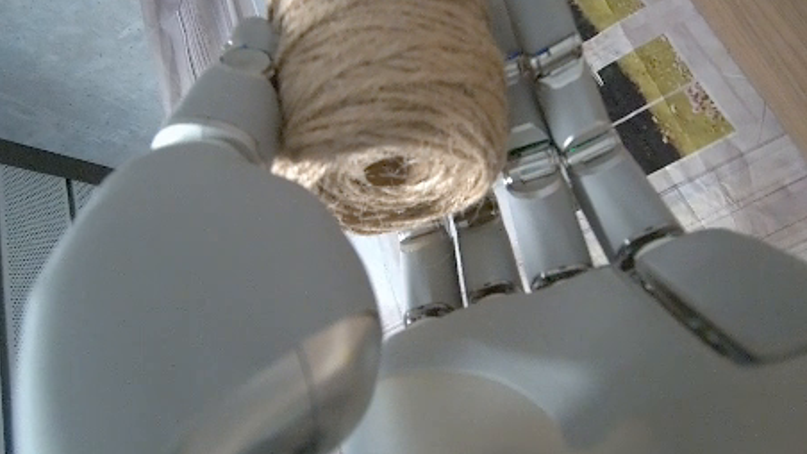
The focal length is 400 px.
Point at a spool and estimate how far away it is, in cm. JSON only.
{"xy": [374, 40], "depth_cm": 8.6}
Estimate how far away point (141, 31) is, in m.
1.046
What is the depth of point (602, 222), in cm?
9.6
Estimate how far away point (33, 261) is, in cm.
109.6
